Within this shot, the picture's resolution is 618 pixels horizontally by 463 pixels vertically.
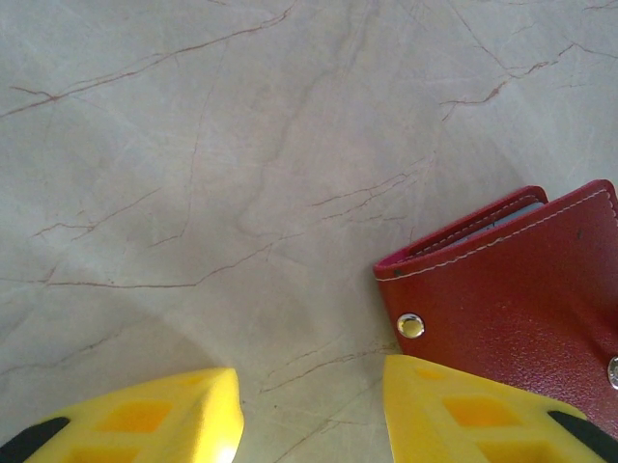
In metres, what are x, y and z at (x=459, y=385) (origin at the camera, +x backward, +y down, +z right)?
(-0.072, 0.029, 0.030)

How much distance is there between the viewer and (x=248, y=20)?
3.84 inches

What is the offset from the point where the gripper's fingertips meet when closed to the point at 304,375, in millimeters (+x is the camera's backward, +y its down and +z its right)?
(-6, 2, 0)

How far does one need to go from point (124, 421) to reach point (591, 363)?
0.12 meters

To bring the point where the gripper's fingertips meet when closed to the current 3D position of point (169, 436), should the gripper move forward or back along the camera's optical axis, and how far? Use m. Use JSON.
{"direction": "back", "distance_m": 0.035}

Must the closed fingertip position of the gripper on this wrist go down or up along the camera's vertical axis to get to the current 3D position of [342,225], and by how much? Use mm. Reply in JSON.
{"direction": "up", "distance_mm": 37}

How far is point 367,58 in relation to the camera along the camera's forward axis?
0.357 feet

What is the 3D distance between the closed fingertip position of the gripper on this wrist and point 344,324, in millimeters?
18

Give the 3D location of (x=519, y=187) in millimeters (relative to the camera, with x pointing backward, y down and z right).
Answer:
(-127, -15, 73)

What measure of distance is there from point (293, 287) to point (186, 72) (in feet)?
0.20

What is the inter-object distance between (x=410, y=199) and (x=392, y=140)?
0.02m

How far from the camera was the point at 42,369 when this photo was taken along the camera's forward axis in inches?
3.12

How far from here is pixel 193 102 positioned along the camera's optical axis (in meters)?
0.09

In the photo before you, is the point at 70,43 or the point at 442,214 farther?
the point at 442,214

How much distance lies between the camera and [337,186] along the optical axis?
10.4cm

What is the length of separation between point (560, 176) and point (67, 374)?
0.16m

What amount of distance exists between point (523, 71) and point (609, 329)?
8.7 cm

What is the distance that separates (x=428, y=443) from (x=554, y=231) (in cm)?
7.2

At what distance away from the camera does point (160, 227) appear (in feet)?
0.29

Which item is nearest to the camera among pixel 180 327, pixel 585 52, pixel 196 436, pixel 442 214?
pixel 196 436

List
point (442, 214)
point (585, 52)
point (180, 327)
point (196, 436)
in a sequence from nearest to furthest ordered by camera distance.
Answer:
point (196, 436)
point (180, 327)
point (442, 214)
point (585, 52)

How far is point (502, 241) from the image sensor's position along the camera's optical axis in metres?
0.10

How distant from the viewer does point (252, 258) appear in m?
0.10

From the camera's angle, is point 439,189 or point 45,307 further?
point 439,189

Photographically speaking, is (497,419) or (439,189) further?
(439,189)

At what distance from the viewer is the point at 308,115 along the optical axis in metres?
0.10

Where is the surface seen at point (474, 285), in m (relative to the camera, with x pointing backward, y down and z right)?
(-0.098, 0.014, 0.045)
